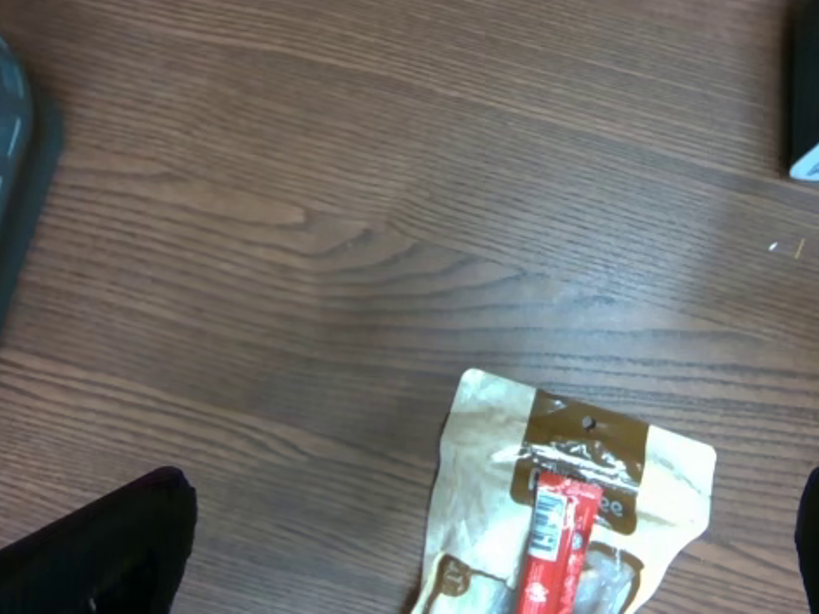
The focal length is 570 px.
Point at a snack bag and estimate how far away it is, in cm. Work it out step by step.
Location: (522, 432)
Edge pixels: (434, 489), (700, 533)
Span in pixels = sqrt((700 - 434)**2 + (533 - 489)**2) = 270 px
Real span ~ 15.2 cm
Distance from the camera = focal length * real span / span in pixels = 570 * 15.2 / 270 = 32.1 cm
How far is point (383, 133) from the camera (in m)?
0.335
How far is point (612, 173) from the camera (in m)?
0.337
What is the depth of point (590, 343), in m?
0.332
